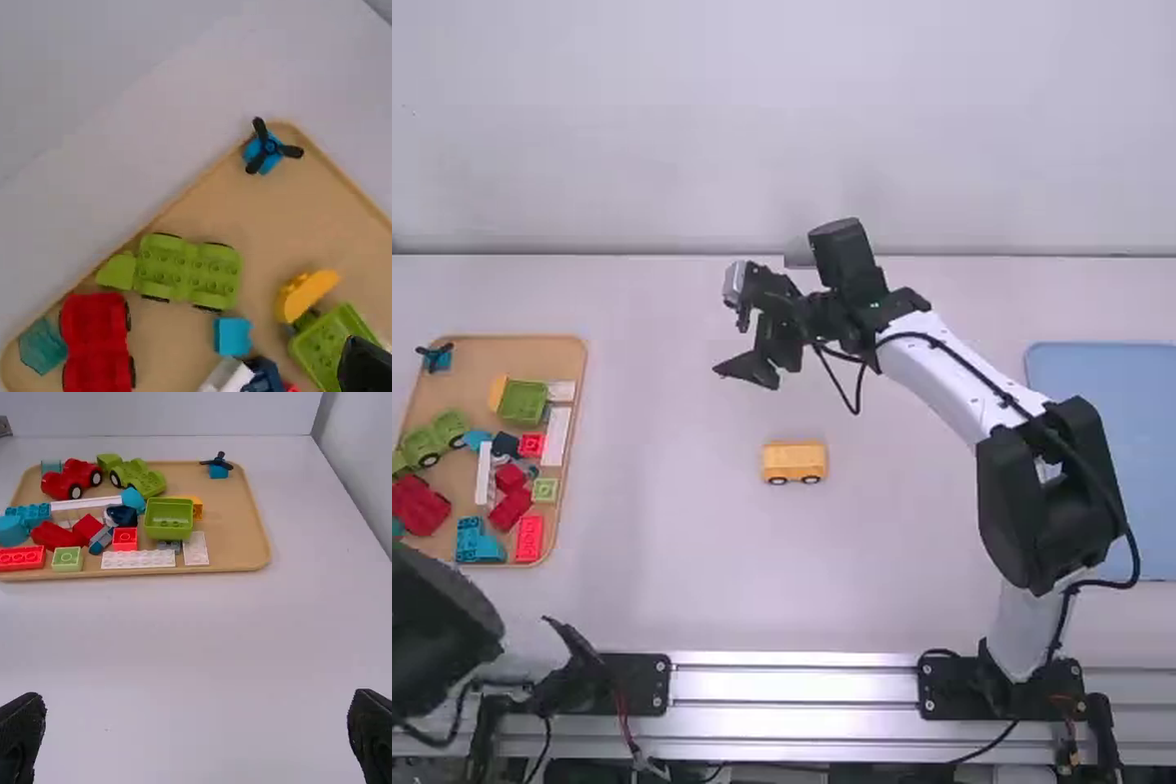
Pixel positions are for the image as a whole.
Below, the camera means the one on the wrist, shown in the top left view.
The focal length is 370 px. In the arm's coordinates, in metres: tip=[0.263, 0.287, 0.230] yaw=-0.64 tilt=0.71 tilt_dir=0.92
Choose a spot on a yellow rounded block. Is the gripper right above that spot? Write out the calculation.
Yellow rounded block: at (306, 294)
Spot straight below the gripper: (159, 334)
Error right in the picture ≈ 0.132 m
Error up in the picture ≈ 0.034 m
Picture right, in the arm's axes = (cos(yaw), sin(yaw)) = (cos(-0.64), sin(-0.64)) = (0.802, -0.597)
Picture up, in the arm's axes = (-sin(yaw), cos(yaw)) = (0.597, 0.802)
Move = error right × picture right + error up × picture up = 0.132 × (0.802, -0.597) + 0.034 × (0.597, 0.802) = (0.126, -0.052) m
Target = tip + move = (0.263, 0.287) + (0.126, -0.052) = (0.389, 0.235) m
Length of the move = √(0.126² + (-0.052)²) = 0.136 m
Lined up (within 0.02 m)? 0.136 ≥ 0.02, so no
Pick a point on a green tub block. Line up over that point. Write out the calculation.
Green tub block: at (331, 344)
Spot straight below the gripper: (159, 334)
Error right in the picture ≈ 0.153 m
Error up in the picture ≈ -0.010 m
Picture right, in the arm's axes = (cos(yaw), sin(yaw)) = (cos(-0.64), sin(-0.64)) = (0.802, -0.597)
Picture up, in the arm's axes = (-sin(yaw), cos(yaw)) = (0.597, 0.802)
Move = error right × picture right + error up × picture up = 0.153 × (0.802, -0.597) + (-0.010) × (0.597, 0.802) = (0.117, -0.099) m
Target = tip + move = (0.263, 0.287) + (0.117, -0.099) = (0.380, 0.188) m
Length of the move = √(0.117² + (-0.099)²) = 0.153 m
Lined up to begin with (within 0.02 m)? 0.153 ≥ 0.02, so no
